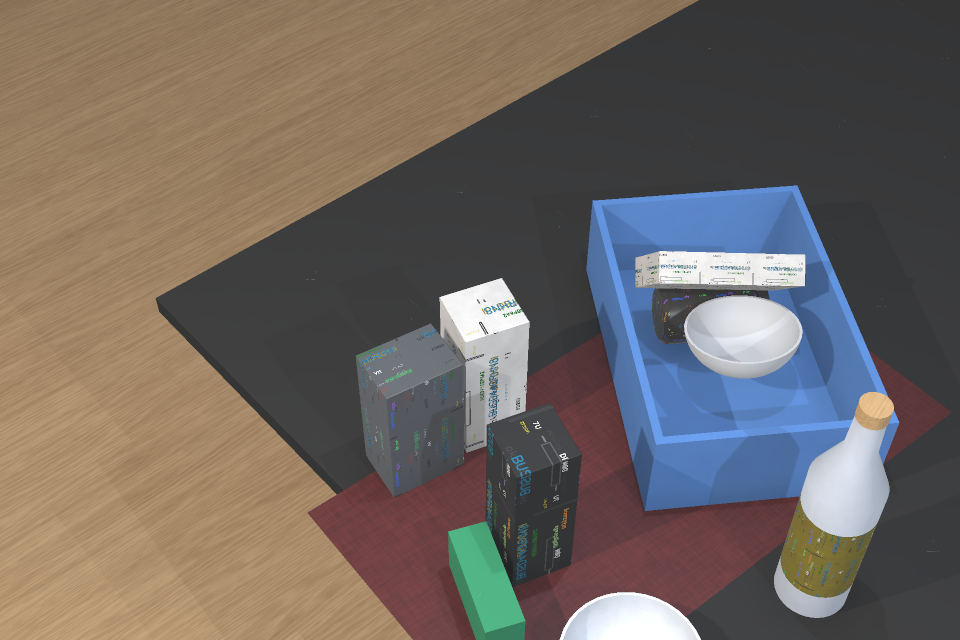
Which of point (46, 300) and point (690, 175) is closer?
point (690, 175)

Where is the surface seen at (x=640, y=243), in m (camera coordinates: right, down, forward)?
(0.205, -0.098, 1.620)

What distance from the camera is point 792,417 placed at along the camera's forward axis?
148.7 centimetres

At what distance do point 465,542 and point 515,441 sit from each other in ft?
0.48

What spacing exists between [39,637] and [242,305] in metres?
0.78

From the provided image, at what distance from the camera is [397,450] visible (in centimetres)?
135.3

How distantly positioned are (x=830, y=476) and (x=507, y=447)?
301 millimetres

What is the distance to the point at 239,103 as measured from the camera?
9.741 feet

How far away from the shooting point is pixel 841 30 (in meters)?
2.03

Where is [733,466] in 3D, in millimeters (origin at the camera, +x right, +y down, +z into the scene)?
(271, 157, 1357)

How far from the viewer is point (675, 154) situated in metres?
1.82

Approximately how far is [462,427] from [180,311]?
437 millimetres

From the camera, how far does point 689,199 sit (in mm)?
1574

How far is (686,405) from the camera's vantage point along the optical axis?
59.00 inches

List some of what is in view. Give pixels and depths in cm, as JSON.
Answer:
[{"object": "box", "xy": [487, 354], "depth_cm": 134.3}]

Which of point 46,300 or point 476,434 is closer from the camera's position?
point 476,434

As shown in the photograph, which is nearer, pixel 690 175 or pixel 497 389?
pixel 497 389

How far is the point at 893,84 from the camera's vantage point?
76.07 inches
